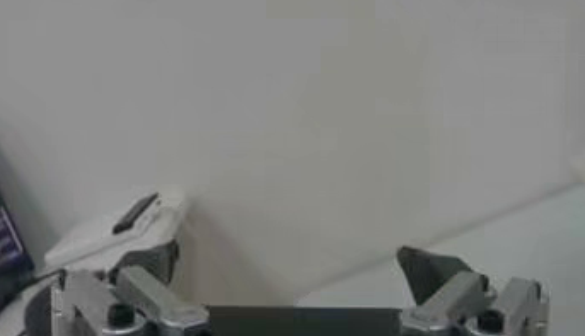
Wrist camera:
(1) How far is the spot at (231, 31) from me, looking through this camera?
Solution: Somewhere near 68.0 centimeters.
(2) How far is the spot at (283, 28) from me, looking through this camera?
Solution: Somewhere near 67.2 centimeters.
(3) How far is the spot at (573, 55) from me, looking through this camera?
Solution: Somewhere near 65.1 centimeters.
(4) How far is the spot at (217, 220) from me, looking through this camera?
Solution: Somewhere near 78.0 centimeters.
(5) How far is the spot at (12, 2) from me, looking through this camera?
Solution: Somewhere near 69.5 centimeters.
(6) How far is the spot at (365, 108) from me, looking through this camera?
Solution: Somewhere near 69.9 centimeters.
